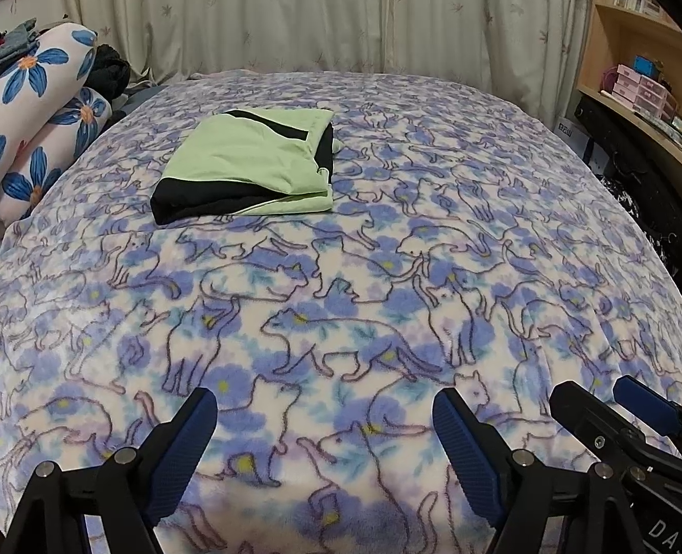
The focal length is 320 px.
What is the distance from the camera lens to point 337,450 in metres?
0.203

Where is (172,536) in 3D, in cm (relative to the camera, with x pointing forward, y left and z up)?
(13.2, 11.0, -16.9)

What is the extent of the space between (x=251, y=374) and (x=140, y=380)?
107 mm

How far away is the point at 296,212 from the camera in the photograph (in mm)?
415

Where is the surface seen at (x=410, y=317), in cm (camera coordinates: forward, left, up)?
(30.6, -6.9, -3.9)

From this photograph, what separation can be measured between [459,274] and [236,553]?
1.143 feet

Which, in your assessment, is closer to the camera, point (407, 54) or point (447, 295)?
point (447, 295)

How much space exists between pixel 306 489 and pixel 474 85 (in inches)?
63.45

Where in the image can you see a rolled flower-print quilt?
[7,141]

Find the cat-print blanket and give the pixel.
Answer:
[350, 295]

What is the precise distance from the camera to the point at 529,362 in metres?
0.276

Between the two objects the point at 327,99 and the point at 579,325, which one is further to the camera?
the point at 327,99

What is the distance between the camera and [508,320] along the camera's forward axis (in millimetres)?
313

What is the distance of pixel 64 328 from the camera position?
10.10 inches

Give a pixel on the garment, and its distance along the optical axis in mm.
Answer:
(252, 166), 437 mm

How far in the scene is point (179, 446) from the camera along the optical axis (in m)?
0.075

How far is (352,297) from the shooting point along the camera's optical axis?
0.319 m

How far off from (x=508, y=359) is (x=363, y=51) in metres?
1.370

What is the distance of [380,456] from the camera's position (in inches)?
7.88

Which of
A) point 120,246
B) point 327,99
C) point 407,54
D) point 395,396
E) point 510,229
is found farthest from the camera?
point 407,54
